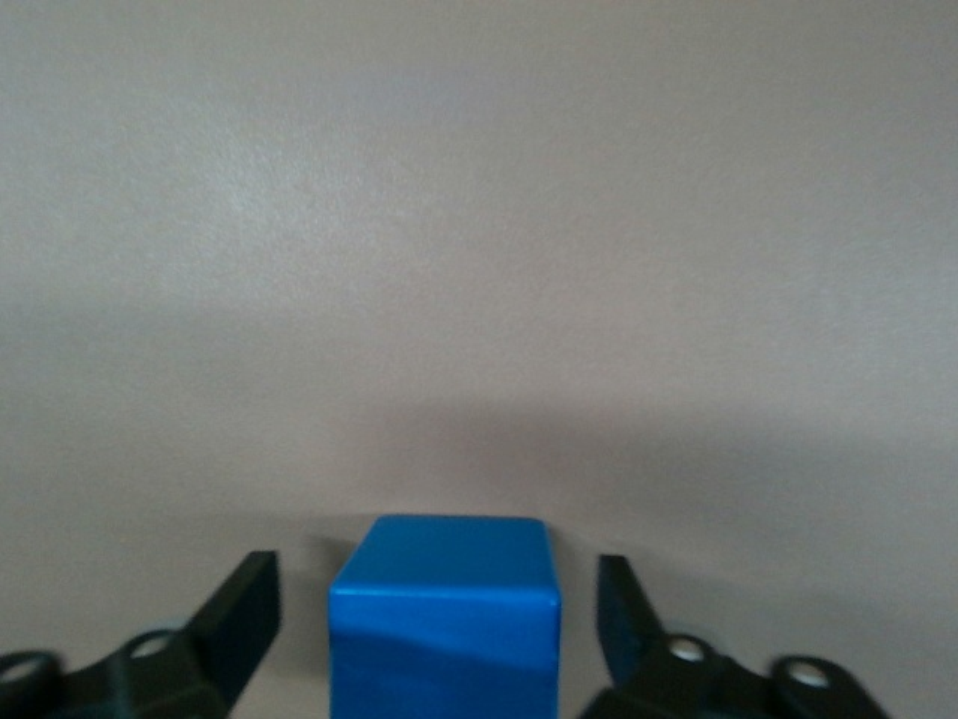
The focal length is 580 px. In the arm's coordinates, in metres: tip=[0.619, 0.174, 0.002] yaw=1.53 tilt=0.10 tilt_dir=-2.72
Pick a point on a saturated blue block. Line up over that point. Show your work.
Saturated blue block: at (446, 602)
Where the gripper would land: (444, 572)
Error right in the image ≈ 0.005 m
Error up in the image ≈ 0.010 m (measured in the arm's xy plane; from this camera angle, the point appears below the landing spot)
Image right, in the arm's axes = (cos(yaw), sin(yaw)) = (cos(1.53), sin(1.53)) = (0.041, 0.999)
Image up, in the arm's axes = (-sin(yaw), cos(yaw)) = (-0.999, 0.041)
Move = error right * image right + error up * image up = 0.005 * (0.041, 0.999) + 0.010 * (-0.999, 0.041) = (-0.010, 0.005) m
New position = tip + move = (0.619, 0.174) + (-0.010, 0.005) = (0.609, 0.179) m
Distance to move = sqrt((-0.010)^2 + 0.005^2) = 0.011 m
Lined up before moving (within 0.02 m)? 0.011 < 0.02, so yes
